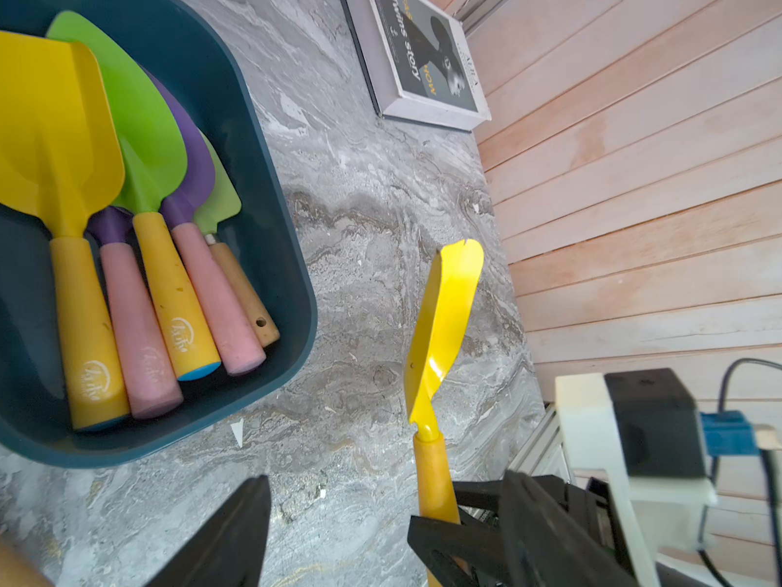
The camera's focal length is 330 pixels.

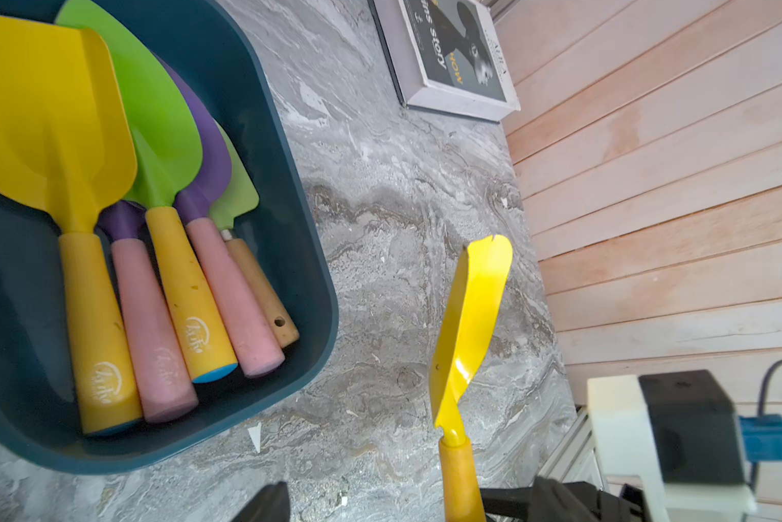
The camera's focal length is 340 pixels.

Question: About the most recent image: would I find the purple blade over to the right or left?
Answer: left

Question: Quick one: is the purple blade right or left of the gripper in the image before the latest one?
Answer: left

